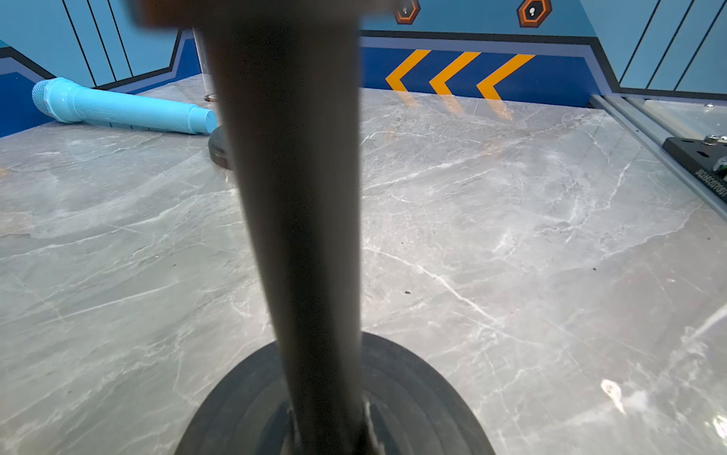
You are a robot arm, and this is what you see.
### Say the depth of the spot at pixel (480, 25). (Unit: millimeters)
554 millimeters, roughly.

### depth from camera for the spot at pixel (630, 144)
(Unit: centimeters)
About 40 centimeters from the camera.

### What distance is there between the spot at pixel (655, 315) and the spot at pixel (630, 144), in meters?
That's roughly 0.28 meters.

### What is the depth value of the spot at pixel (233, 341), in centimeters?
About 15 centimeters from the camera.

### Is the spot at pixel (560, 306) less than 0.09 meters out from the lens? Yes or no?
no

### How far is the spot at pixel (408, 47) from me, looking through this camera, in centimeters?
I'd say 60 centimeters.

